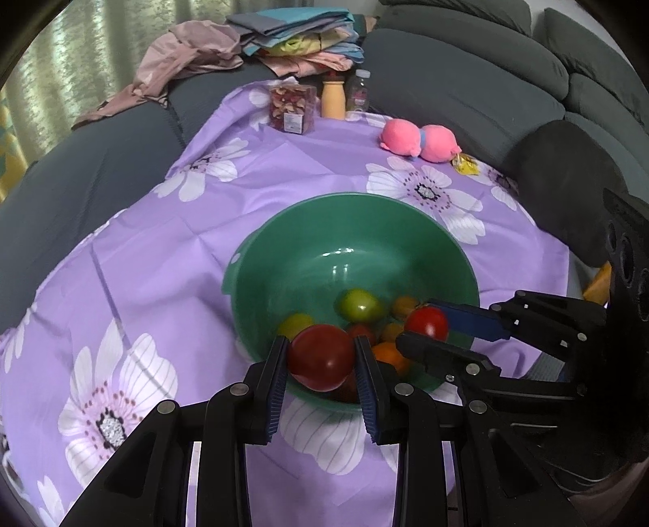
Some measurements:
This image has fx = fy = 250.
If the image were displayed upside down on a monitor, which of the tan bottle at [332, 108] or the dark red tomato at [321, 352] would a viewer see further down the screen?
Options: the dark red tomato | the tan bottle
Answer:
the tan bottle
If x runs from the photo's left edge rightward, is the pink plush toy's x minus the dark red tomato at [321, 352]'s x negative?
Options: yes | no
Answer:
no
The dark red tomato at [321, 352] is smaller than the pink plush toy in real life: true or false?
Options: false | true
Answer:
true
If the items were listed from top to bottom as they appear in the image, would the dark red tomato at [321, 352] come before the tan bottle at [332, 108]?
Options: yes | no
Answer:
no
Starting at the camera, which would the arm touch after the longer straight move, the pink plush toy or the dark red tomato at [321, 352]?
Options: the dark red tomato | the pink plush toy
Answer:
the pink plush toy
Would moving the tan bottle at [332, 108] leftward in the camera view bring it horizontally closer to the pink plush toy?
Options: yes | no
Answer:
no
